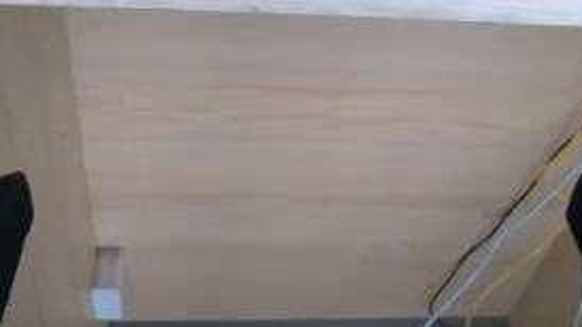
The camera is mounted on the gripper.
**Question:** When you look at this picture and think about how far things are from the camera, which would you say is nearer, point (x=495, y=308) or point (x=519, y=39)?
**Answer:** Point (x=519, y=39).

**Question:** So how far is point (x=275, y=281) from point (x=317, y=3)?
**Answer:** Approx. 89.0 cm.

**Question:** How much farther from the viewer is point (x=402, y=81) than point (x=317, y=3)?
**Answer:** Approx. 60.5 cm.

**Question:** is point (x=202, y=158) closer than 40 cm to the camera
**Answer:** No.

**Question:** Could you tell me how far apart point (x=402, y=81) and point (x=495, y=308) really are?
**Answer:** Approx. 55.2 cm.

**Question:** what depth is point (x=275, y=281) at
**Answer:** Approx. 114.0 cm.

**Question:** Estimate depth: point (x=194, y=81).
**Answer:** Approx. 85.6 cm.

